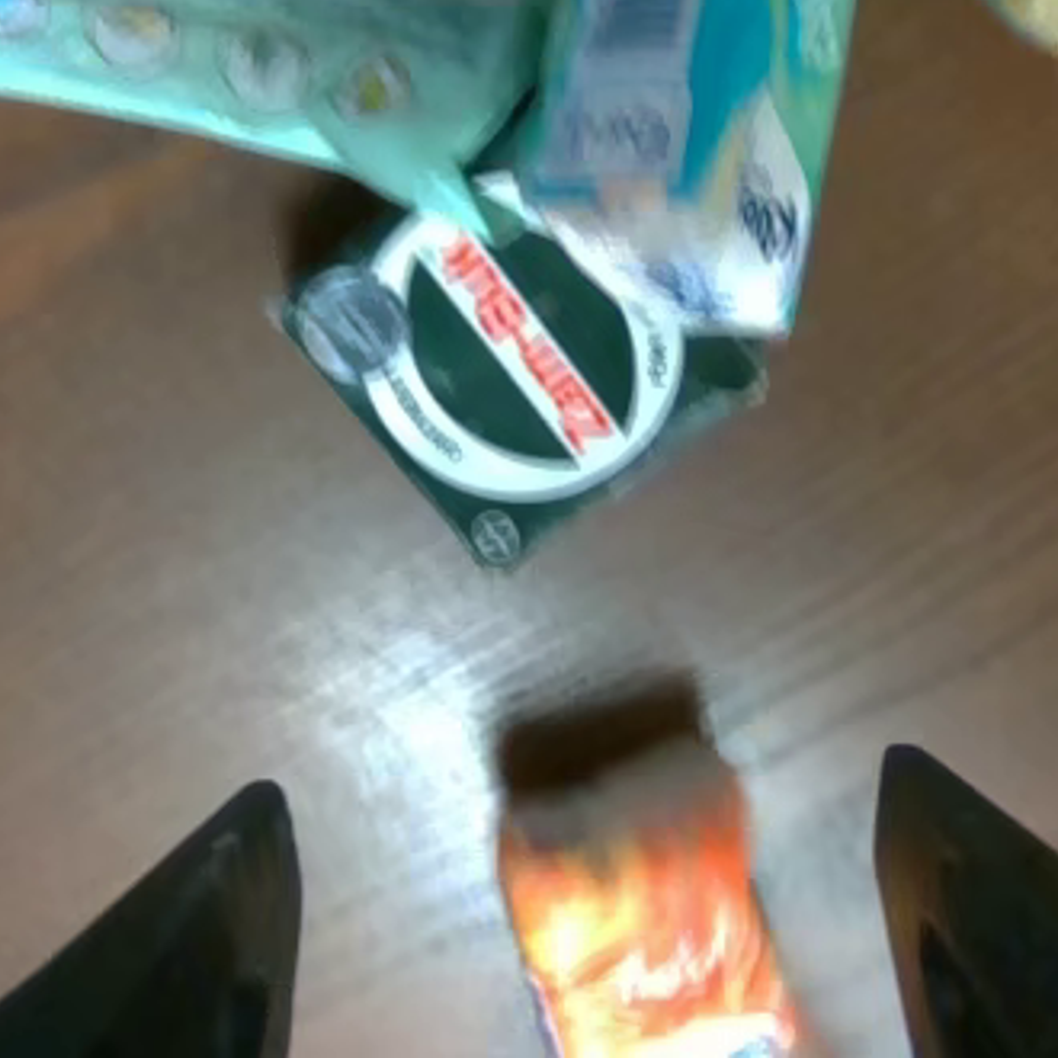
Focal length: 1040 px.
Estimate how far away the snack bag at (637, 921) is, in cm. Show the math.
Physical span: about 5.1 cm
Edges: (525, 949), (752, 893)
Span in pixels = sqrt((752 - 525)^2 + (949 - 893)^2) = 234 px
Depth = focal length * physical span / span in pixels = 1040 * 5.1 / 234 = 22.7 cm
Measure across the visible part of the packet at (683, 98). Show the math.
Physical span: about 4.1 cm
Edges: (547, 70), (832, 129)
Span in pixels = sqrt((832 - 547)^2 + (129 - 70)^2) = 291 px
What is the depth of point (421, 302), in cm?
17.8
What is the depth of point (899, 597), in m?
0.23
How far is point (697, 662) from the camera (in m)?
0.23
